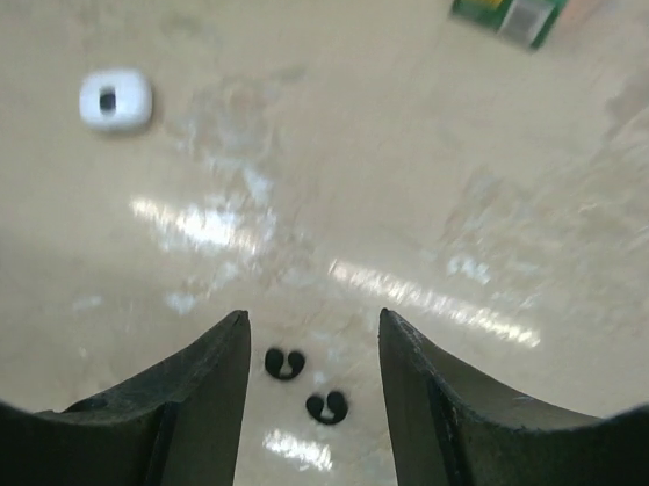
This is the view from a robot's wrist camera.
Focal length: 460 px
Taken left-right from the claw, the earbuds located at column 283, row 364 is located 0.9 inches left.
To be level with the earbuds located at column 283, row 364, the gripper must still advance 2.5 inches.
